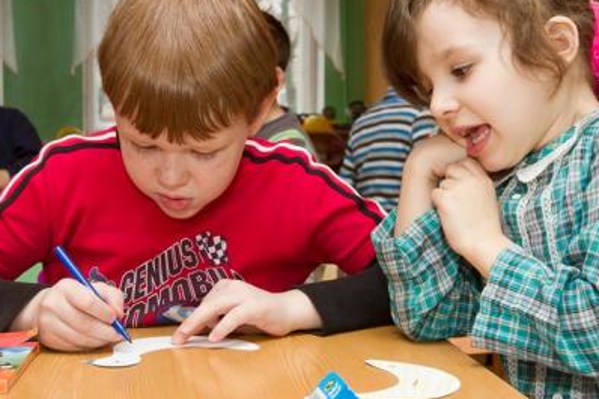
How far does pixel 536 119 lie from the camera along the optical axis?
107 centimetres

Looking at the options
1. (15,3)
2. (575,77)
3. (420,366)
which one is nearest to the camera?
(420,366)

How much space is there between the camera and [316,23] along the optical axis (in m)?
7.57

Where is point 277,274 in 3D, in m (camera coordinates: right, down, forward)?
(-0.03, 0.10, 1.32)

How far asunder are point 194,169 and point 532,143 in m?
0.39

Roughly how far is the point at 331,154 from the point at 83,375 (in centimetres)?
546

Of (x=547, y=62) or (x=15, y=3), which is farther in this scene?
(x=15, y=3)

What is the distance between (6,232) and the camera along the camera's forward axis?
4.09ft

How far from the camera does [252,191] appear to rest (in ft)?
4.26

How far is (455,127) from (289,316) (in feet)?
0.94

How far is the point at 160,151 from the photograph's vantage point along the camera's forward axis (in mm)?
1122

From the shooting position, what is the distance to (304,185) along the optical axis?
1.31m

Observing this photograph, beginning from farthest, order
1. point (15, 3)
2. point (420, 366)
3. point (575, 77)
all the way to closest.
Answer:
point (15, 3)
point (575, 77)
point (420, 366)

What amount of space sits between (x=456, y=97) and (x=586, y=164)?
0.16 meters

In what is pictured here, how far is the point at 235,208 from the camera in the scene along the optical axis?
129cm

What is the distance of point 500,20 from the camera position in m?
1.05

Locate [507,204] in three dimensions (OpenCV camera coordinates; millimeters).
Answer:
(247, 5, 1126)

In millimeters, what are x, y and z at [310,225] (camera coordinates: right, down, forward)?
(15, 34, 1294)

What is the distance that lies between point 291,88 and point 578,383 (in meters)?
6.70

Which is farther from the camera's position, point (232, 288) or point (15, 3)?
point (15, 3)

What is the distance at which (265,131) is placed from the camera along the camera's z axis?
2674 mm

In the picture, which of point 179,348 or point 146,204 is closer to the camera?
point 179,348

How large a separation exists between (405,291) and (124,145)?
38cm
